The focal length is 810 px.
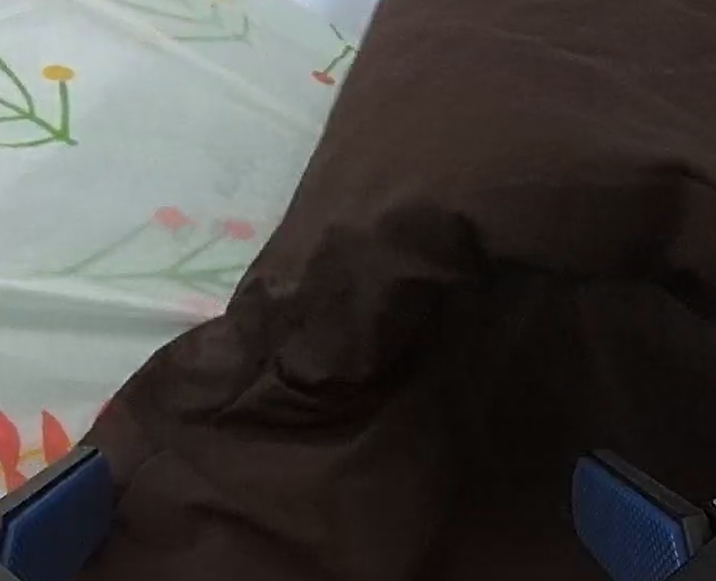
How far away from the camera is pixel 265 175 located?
306 millimetres

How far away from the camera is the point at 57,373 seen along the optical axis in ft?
0.72

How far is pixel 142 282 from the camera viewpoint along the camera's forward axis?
0.827 ft

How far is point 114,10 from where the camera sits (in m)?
0.36

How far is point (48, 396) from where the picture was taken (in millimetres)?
213

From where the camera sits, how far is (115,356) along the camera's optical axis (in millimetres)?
230

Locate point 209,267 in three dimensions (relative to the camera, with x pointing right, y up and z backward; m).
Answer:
(-0.050, 0.008, -0.266)

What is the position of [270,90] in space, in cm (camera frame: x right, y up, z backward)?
(-3.9, 8.8, -34.6)

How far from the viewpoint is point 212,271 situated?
0.871 feet

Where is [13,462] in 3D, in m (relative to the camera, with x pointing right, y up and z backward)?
(-0.091, -0.046, -0.196)

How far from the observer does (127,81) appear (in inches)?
12.81

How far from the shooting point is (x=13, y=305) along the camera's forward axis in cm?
23.1
